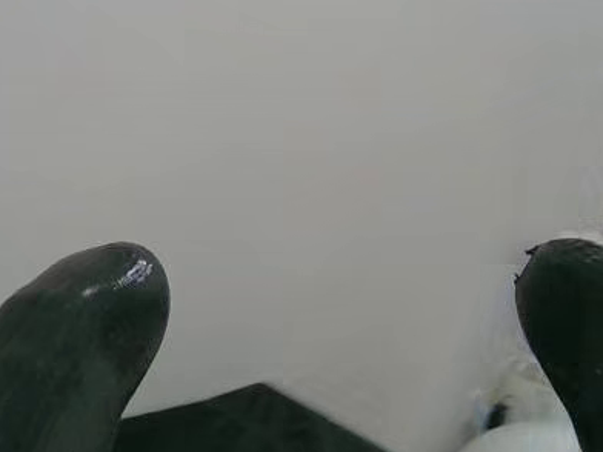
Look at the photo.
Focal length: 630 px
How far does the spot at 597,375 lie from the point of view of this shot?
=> Looks like 0.08 m.
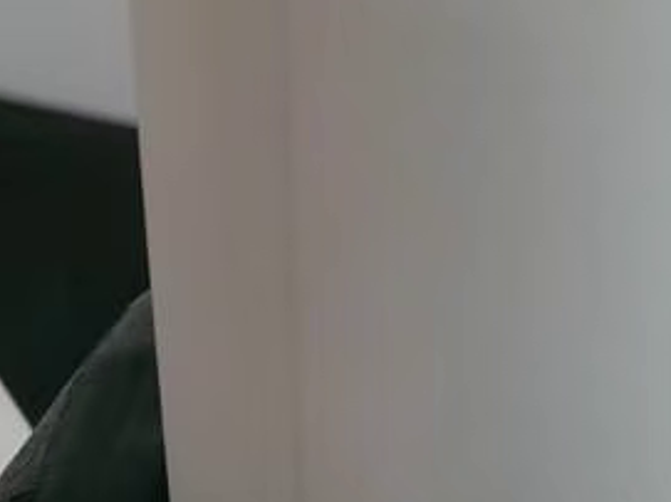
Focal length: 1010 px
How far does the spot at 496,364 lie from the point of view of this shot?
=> Looks like 0.06 m.
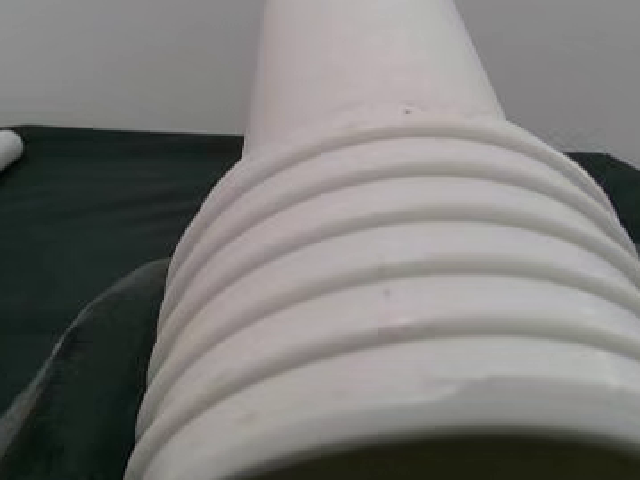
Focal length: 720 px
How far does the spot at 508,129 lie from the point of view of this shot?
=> Looks like 0.06 m.
